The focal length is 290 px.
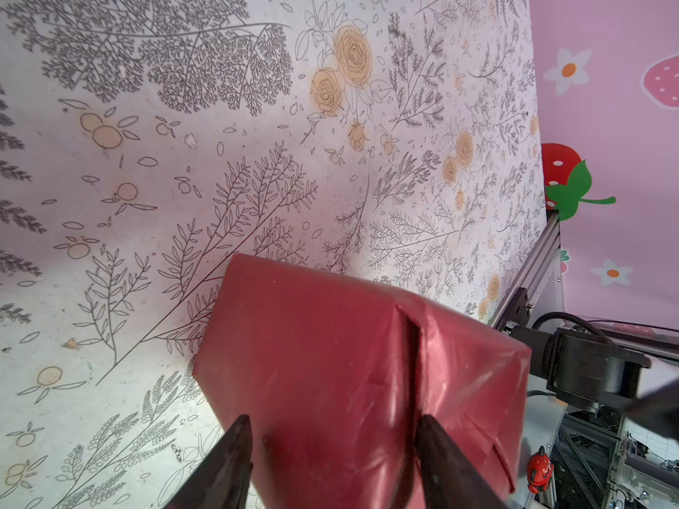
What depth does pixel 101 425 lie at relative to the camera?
14.3cm

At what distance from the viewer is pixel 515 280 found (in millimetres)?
486

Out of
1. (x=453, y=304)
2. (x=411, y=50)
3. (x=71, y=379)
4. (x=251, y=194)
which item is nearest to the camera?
(x=71, y=379)

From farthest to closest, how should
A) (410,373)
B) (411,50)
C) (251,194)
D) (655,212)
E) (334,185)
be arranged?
(655,212)
(411,50)
(334,185)
(251,194)
(410,373)

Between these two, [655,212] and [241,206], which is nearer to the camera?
[241,206]

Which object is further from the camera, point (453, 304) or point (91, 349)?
point (453, 304)

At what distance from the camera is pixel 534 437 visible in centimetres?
63.6

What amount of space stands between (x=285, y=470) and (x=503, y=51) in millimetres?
495

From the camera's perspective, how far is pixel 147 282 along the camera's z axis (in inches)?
5.99

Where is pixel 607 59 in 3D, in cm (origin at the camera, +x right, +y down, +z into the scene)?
(40.4, -27.5, 44.9)

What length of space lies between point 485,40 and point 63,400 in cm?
49.1

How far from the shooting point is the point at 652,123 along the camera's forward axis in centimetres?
45.1

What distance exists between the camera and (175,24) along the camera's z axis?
153 millimetres

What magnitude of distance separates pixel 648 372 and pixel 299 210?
444mm

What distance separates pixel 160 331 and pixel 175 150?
94mm

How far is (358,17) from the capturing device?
231mm

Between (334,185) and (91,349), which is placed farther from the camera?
(334,185)

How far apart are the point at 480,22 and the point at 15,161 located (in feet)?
1.427

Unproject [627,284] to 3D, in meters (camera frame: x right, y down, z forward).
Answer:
(0.587, 0.059, 0.586)

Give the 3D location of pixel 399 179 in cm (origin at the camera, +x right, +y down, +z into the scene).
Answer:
(5.7, -6.6, 27.7)

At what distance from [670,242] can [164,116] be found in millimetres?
761

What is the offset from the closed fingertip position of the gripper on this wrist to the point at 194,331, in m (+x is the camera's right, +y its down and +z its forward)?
(-0.086, -0.012, 0.077)

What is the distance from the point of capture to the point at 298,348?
0.336 ft

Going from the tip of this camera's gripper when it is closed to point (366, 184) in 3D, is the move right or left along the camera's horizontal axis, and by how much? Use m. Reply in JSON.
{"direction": "right", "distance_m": 0.025}

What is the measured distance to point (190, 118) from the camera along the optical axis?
16.0cm

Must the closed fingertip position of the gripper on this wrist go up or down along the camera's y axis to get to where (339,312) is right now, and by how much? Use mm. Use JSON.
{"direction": "up", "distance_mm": 36}

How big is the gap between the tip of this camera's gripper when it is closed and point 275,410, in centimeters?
2.2
